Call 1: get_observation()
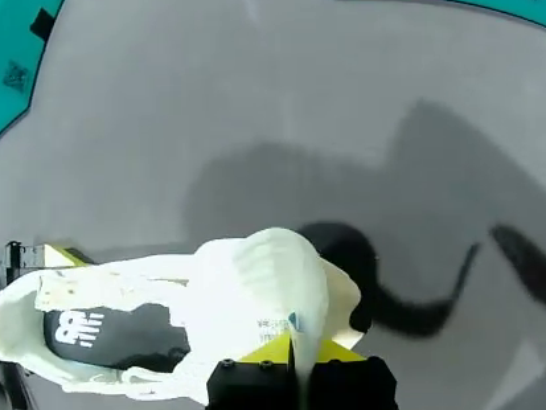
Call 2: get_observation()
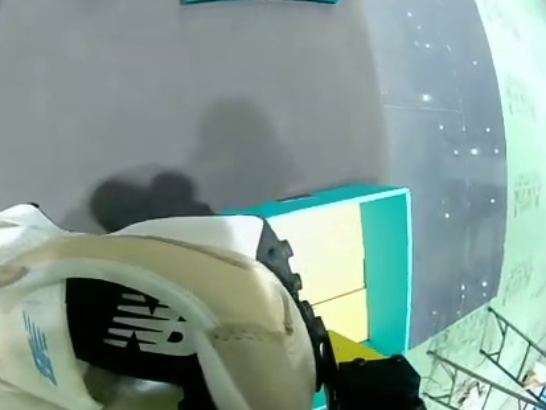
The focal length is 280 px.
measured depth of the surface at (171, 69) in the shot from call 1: 23 cm.
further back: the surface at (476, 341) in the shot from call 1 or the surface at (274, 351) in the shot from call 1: The surface at (476, 341) in the shot from call 1.
